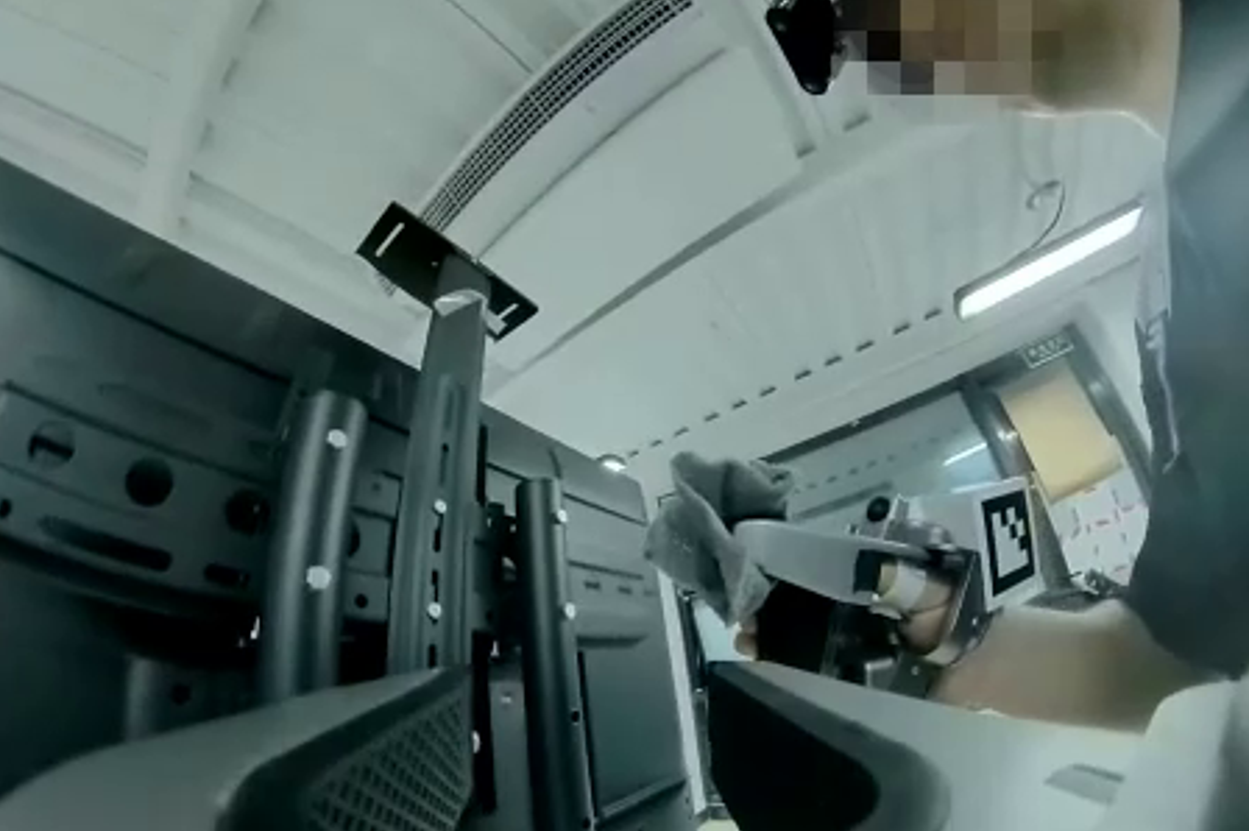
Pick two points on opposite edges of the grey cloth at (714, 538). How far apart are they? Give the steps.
Real size ≈ 6.3 cm
Endpoints: (702, 594), (731, 461)
Size in the image = √((731 - 702)² + (594 - 461)²) = 136 px
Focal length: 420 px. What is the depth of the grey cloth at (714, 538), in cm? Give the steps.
Depth = focal length · real size / size in the image = 420 · 6.3 / 136 = 19.5 cm
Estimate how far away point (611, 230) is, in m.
1.325
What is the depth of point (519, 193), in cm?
118.8
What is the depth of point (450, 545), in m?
0.356
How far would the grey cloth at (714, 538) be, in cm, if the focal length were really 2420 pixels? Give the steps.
Depth = focal length · real size / size in the image = 2420 · 6.3 / 136 = 112.1 cm
